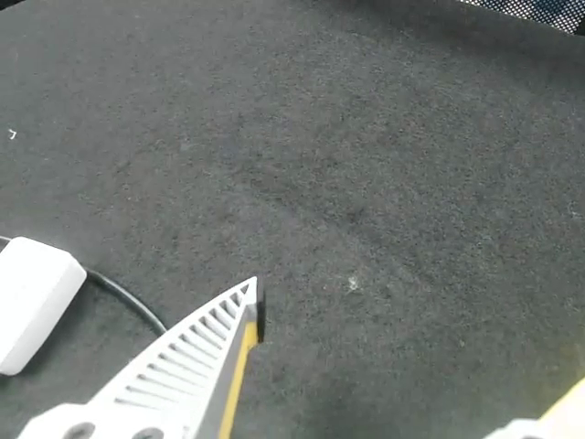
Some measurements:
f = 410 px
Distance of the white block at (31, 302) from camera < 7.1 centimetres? nope
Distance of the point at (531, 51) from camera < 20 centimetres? nope
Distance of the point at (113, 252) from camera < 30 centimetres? yep
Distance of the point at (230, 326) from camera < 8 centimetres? nope
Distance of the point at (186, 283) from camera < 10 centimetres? nope
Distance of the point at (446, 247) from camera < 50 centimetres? yep
